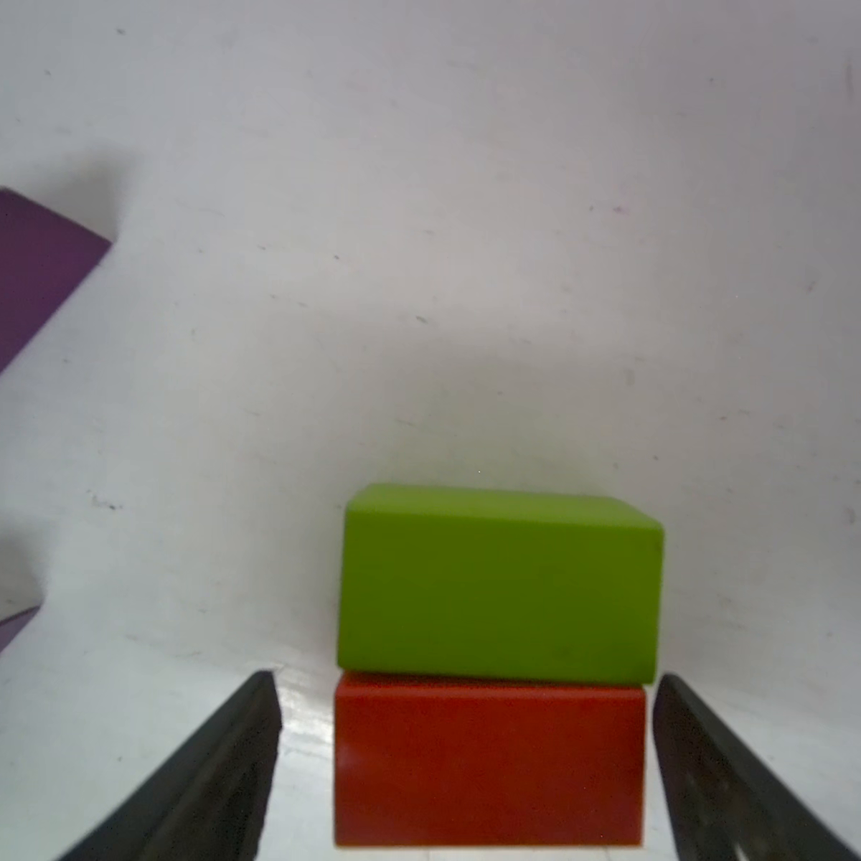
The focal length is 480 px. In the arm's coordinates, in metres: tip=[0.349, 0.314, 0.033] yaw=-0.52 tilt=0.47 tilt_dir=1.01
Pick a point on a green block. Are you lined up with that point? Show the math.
Green block: pixel (491, 584)
Spot straight below the gripper: (456, 703)
Offset right in the image ≈ 0.006 m
Offset up in the image ≈ 0.023 m
Image right, in the arm's axes = (cos(yaw), sin(yaw)) = (cos(-0.52), sin(-0.52)) = (0.868, -0.497)
Image up, in the arm's axes = (-sin(yaw), cos(yaw)) = (0.497, 0.868)
Move = offset right × image right + offset up × image up = 0.006 × (0.868, -0.497) + 0.023 × (0.497, 0.868) = (0.017, 0.017) m
Target = tip + move = (0.349, 0.314) + (0.017, 0.017) = (0.366, 0.331) m
Length of the move = √(0.017² + 0.017²) = 0.024 m
Lined up (within 0.02 m)? 0.024 ≥ 0.02, so no
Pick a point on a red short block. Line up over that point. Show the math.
Red short block: pixel (468, 763)
Spot straight below the gripper: (456, 703)
Offset right in the image ≈ 0.001 m
Offset up in the image ≈ -0.004 m
Image right, in the arm's axes = (cos(yaw), sin(yaw)) = (cos(-0.52), sin(-0.52)) = (0.868, -0.497)
Image up, in the arm's axes = (-sin(yaw), cos(yaw)) = (0.497, 0.868)
Move = offset right × image right + offset up × image up = 0.001 × (0.868, -0.497) + (-0.004) × (0.497, 0.868) = (-0.001, -0.004) m
Target = tip + move = (0.349, 0.314) + (-0.001, -0.004) = (0.348, 0.310) m
Length of the move = √((-0.001)² + (-0.004)²) = 0.004 m
Lined up already (within 0.02 m)? 0.004 < 0.02, so yes
